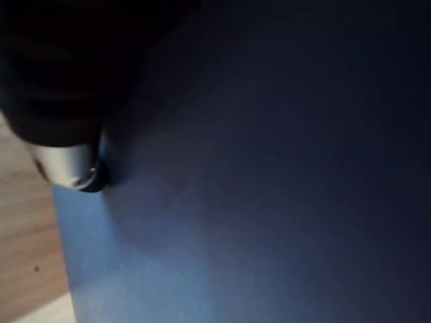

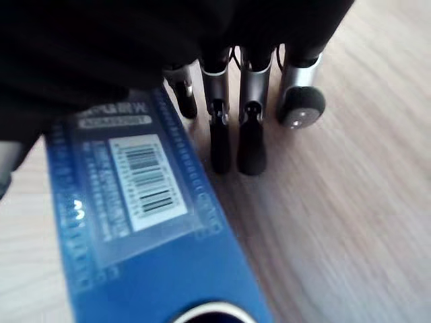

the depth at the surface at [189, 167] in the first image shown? Roughly 64 millimeters.
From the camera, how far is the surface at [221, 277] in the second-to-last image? Roughly 62 millimeters.
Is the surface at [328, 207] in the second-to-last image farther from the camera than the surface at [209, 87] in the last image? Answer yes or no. No.
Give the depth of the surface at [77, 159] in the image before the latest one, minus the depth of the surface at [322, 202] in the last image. -77 millimeters.
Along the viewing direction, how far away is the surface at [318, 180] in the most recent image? Roughly 158 millimeters.
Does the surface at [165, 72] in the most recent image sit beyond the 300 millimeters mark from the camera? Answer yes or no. No.
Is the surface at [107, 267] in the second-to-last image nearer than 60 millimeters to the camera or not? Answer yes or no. No.
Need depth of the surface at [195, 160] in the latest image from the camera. Roughly 116 millimeters.
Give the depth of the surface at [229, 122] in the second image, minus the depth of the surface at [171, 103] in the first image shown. 122 millimeters.
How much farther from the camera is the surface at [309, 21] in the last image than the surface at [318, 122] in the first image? 28 millimeters.
